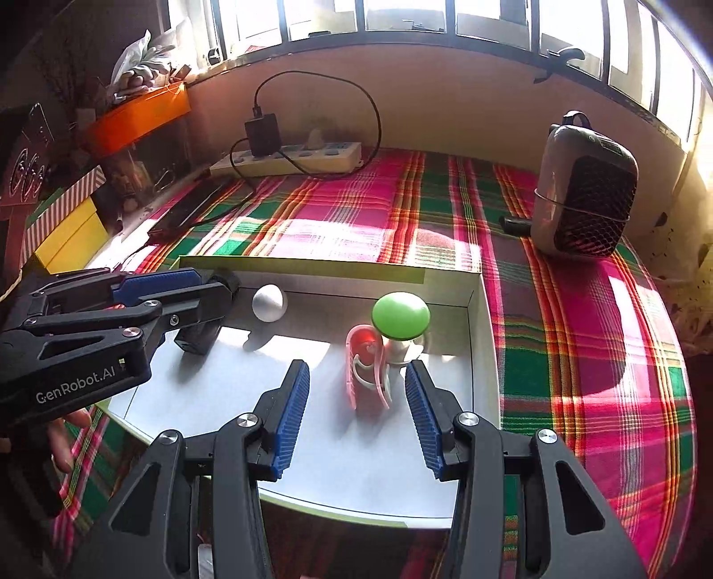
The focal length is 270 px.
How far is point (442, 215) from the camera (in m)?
0.277
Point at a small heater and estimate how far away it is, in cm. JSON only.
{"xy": [578, 226], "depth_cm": 18.2}
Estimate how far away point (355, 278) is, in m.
0.189
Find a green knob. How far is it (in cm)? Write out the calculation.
Location: (399, 314)
Opposite edges: (371, 316), (430, 316)
Apparent span = 430 - 371 = 59 px
Real span ~ 3.3 cm
Depth = focal length * real span / apparent span = 270 * 3.3 / 59 = 15.1 cm
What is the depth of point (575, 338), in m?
0.164
